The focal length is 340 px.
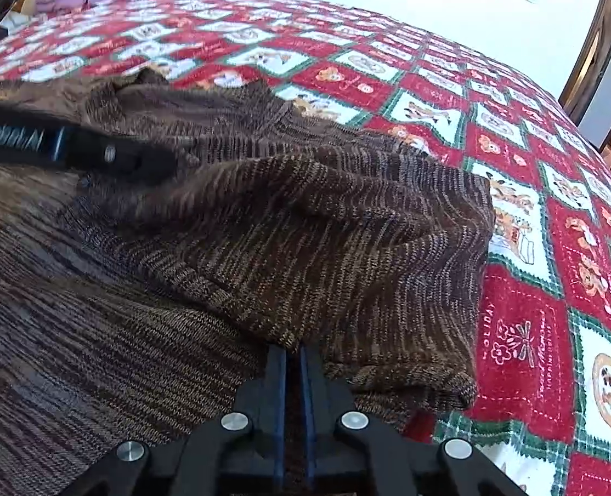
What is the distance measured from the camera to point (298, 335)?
0.115 meters

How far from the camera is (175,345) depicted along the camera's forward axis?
0.109 m

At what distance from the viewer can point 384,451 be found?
6.2cm

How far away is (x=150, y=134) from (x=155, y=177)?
0.077 meters

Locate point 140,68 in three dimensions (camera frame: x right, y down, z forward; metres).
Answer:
(-0.186, -0.211, 0.313)

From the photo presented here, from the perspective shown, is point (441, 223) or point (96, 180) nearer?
point (96, 180)

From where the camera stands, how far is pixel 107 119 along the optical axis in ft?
0.686

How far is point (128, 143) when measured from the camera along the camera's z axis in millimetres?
123

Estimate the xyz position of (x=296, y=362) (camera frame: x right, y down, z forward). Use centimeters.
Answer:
(-0.3, 3.9, 11.0)

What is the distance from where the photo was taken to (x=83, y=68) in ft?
1.055

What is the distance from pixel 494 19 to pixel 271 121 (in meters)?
2.095

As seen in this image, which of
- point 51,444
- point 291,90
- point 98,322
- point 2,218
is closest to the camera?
point 51,444

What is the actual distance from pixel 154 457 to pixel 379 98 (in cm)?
35.3

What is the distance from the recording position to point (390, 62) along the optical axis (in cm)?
43.5

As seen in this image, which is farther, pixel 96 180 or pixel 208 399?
pixel 96 180

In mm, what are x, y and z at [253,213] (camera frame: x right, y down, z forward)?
(-22, -15, 140)

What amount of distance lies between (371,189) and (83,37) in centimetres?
62.0

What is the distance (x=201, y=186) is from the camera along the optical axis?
133mm

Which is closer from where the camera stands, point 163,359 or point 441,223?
point 163,359

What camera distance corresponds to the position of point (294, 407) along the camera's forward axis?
10.3 centimetres

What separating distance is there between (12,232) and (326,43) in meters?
0.470

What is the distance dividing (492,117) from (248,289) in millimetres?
427

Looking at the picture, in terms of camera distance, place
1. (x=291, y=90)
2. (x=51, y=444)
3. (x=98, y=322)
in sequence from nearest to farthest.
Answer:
(x=51, y=444) → (x=98, y=322) → (x=291, y=90)
